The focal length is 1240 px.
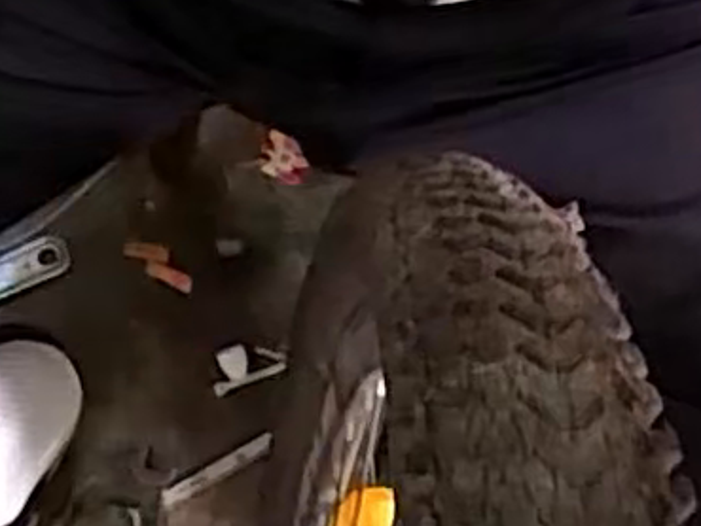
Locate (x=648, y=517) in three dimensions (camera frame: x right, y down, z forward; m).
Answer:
(0.054, 0.046, 0.228)

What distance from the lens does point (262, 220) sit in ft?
2.943

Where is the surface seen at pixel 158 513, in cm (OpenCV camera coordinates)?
(-12.9, 16.9, 82.0)

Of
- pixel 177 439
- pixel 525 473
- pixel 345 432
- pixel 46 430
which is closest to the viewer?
pixel 525 473

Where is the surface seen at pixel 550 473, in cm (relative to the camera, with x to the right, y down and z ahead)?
(3.7, 3.9, 23.0)

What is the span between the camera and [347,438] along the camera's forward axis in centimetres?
57.4

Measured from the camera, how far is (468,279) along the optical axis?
0.940 ft

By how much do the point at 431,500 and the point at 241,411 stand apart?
622 millimetres

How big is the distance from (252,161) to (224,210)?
0.044m

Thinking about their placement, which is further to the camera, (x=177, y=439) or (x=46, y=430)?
(x=177, y=439)

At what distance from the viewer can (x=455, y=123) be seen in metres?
0.547

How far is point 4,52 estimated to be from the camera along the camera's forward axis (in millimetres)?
457

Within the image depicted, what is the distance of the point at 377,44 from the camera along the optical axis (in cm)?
46.7

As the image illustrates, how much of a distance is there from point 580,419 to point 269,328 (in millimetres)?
641

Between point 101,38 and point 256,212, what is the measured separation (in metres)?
0.429

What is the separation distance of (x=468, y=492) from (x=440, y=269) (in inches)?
2.93

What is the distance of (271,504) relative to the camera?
70.4 centimetres

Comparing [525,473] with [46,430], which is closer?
[525,473]

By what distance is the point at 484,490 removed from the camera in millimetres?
231

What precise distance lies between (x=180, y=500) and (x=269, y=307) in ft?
0.496

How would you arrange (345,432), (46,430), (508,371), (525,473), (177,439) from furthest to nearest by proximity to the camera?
(177,439)
(46,430)
(345,432)
(508,371)
(525,473)

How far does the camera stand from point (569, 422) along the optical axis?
9.45 inches

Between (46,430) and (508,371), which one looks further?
(46,430)
